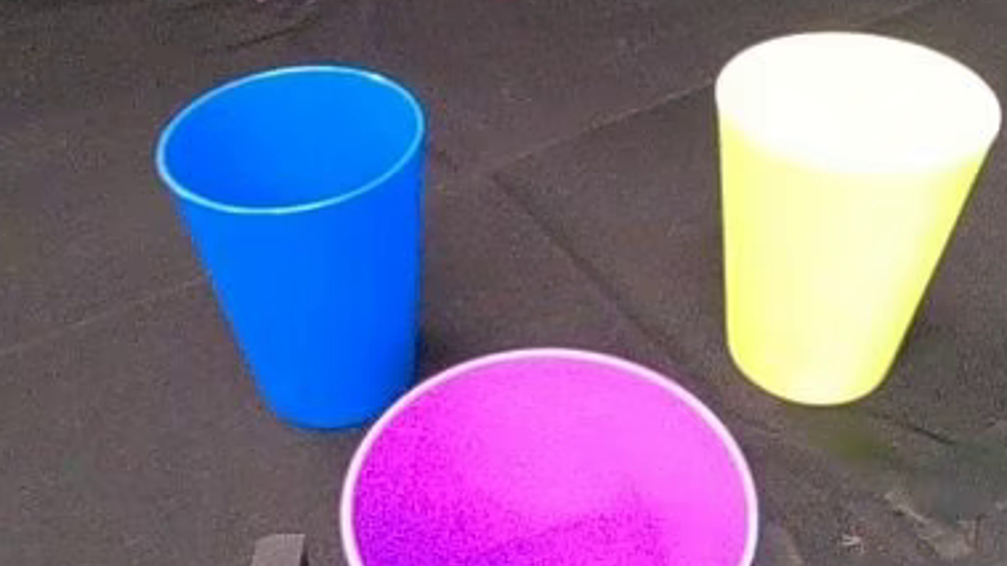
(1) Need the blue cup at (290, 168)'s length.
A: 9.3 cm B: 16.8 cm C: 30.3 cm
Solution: A: 9.3 cm
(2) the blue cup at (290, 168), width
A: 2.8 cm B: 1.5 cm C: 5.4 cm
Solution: C: 5.4 cm
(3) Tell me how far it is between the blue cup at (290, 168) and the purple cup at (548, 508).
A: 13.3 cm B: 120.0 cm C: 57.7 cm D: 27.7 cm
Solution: A: 13.3 cm
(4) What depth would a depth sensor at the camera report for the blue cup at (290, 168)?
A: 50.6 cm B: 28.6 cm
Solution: B: 28.6 cm
